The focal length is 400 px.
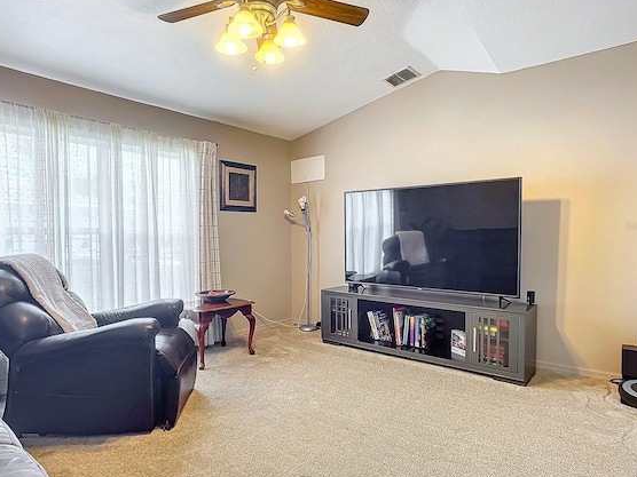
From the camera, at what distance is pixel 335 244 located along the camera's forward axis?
4461 mm

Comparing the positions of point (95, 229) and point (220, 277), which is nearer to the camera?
point (95, 229)

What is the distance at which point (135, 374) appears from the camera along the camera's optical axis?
2.09 meters

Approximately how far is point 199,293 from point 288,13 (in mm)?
2404

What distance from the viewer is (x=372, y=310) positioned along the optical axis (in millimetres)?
3801

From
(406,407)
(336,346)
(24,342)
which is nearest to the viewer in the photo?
(24,342)

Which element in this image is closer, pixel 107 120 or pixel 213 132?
pixel 107 120

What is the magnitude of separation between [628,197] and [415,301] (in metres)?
1.68

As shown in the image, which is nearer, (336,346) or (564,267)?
(564,267)

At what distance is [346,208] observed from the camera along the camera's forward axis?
13.1 ft

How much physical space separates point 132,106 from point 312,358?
2.64 m

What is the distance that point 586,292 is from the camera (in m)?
3.10

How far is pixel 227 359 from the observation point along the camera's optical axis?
343cm

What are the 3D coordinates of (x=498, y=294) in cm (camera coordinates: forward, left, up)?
(309, -136, -42)

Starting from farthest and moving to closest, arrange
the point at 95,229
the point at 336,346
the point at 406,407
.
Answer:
the point at 336,346, the point at 95,229, the point at 406,407

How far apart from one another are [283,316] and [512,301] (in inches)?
98.1

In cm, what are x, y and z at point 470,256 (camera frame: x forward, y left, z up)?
(323, -120, -14)

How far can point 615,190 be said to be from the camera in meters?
2.97

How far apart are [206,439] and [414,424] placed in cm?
115

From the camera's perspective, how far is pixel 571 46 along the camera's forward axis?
115 inches

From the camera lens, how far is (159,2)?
2205mm

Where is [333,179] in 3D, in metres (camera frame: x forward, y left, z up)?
(4.44, -0.17, 0.67)

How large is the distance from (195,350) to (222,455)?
0.86 metres
